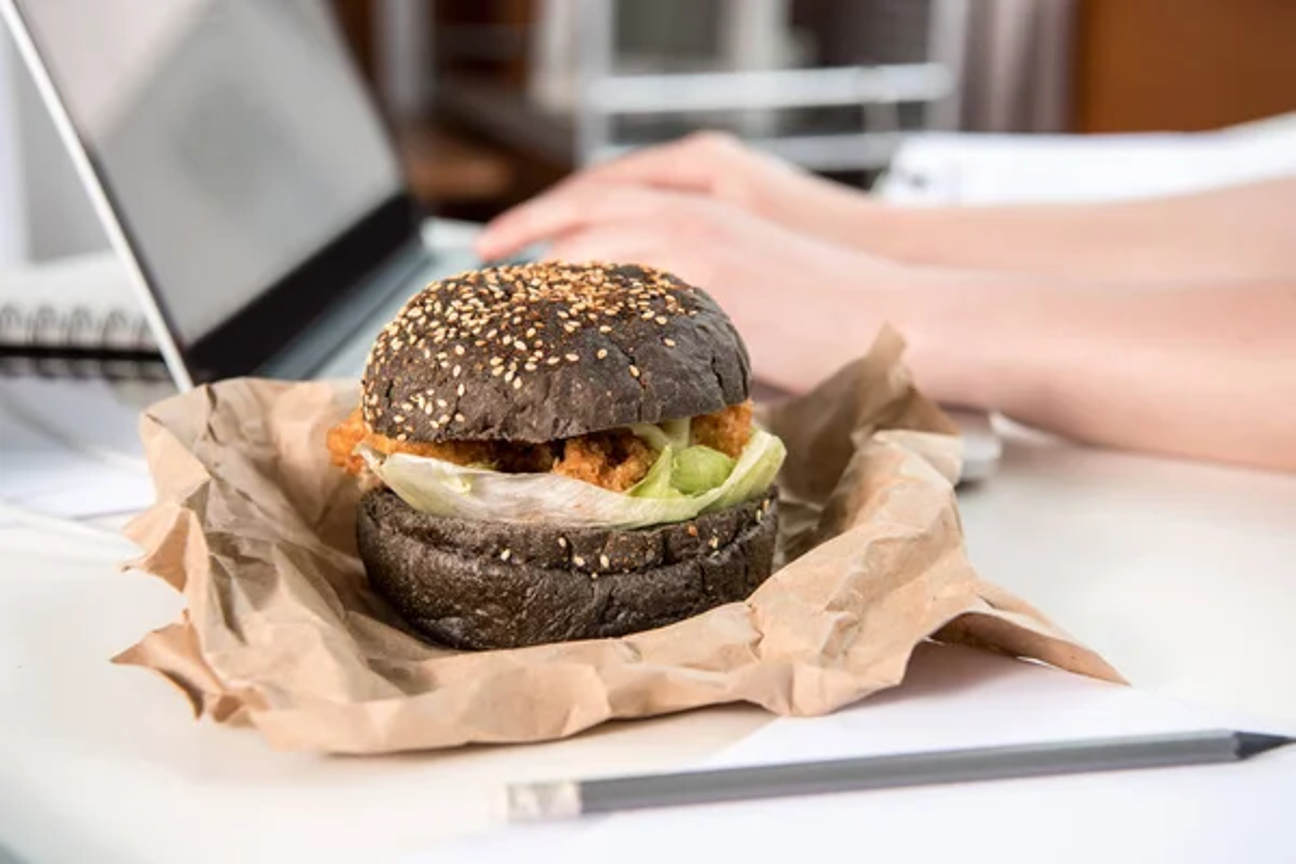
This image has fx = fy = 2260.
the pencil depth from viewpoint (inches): 20.7
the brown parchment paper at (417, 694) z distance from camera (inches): 21.8
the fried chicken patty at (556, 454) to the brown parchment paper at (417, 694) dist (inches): 3.4
